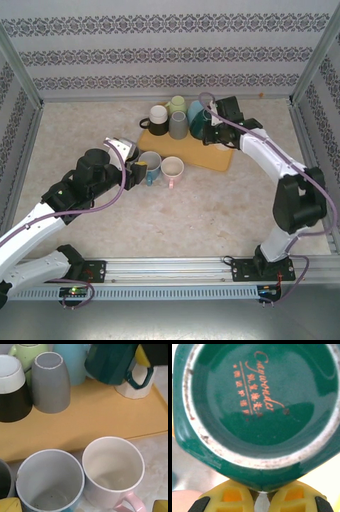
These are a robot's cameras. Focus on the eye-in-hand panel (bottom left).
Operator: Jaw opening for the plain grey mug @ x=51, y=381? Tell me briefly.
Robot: Side to side, the width of the plain grey mug @ x=51, y=381 is about 7.2 cm.
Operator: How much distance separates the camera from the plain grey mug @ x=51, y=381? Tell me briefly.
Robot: The plain grey mug @ x=51, y=381 sits 41.3 cm from the camera.
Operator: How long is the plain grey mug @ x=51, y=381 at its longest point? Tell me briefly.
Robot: The true length of the plain grey mug @ x=51, y=381, not its pixel size, is 11.8 cm.
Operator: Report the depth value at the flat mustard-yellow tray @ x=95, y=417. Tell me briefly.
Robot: The distance between the lens and the flat mustard-yellow tray @ x=95, y=417 is 47.0 cm.
